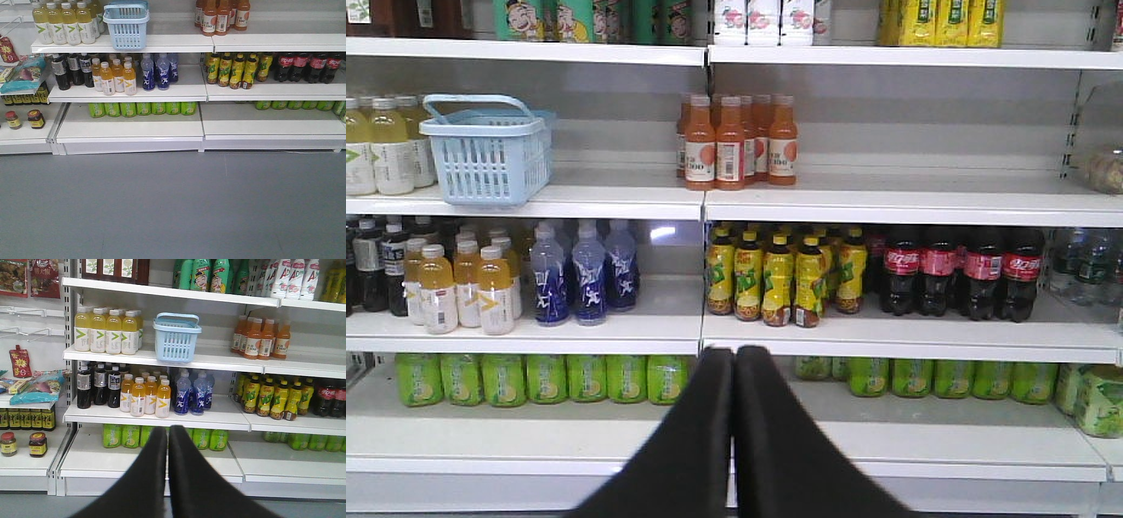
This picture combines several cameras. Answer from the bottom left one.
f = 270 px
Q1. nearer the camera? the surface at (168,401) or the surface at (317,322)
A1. surface at (168,401)

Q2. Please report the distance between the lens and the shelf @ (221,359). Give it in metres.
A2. 1.16

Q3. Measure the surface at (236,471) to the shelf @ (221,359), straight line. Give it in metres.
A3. 0.56

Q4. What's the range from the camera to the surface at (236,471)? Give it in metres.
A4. 1.29

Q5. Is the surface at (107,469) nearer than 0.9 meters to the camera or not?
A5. No.

